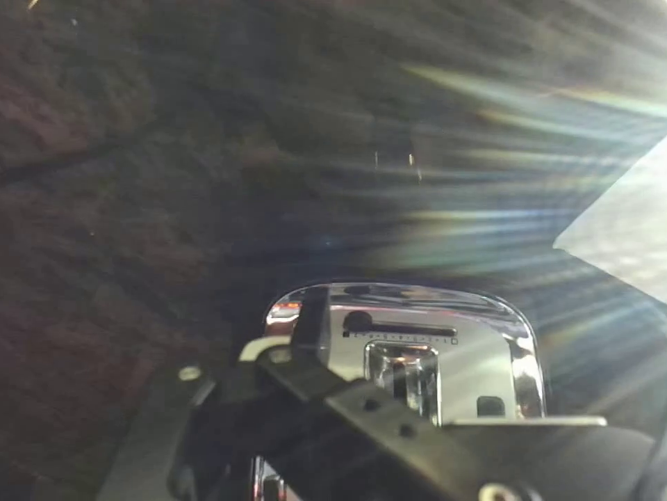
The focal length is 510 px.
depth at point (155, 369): 387 mm.
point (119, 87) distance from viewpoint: 227 mm.
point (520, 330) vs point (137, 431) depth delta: 152 mm.
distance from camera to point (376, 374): 234 mm.
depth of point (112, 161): 256 mm.
